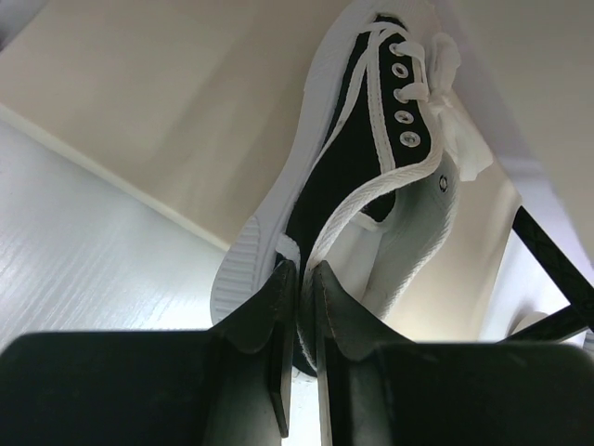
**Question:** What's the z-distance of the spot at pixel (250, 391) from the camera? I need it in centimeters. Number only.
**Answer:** 5.2

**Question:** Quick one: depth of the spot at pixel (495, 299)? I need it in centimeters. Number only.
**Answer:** 48.2

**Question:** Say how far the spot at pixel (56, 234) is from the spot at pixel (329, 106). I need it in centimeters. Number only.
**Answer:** 15.8

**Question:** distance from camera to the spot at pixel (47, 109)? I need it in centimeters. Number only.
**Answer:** 16.3

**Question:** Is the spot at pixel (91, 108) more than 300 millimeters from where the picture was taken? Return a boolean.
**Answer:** False

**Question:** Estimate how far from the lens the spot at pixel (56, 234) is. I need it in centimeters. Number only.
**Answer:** 18.9

